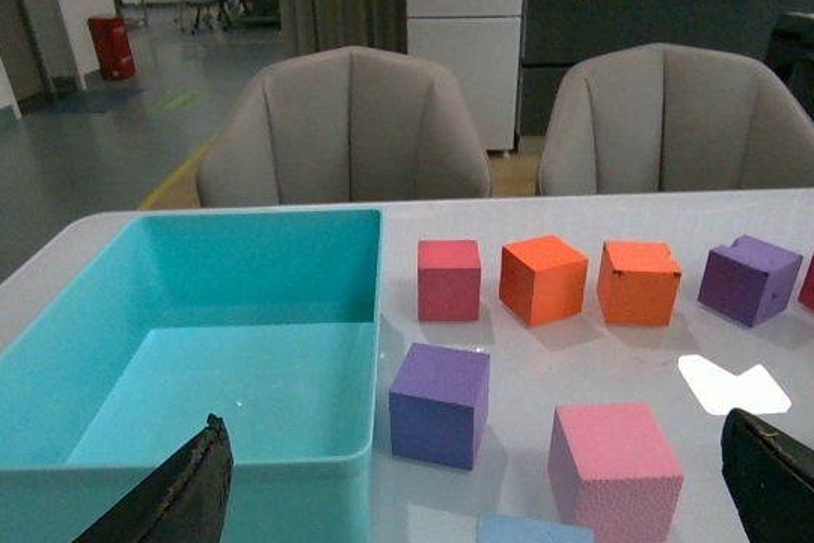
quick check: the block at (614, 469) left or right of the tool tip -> right
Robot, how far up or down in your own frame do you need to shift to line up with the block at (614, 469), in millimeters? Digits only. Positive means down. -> 189
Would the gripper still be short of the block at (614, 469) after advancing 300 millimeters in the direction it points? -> no
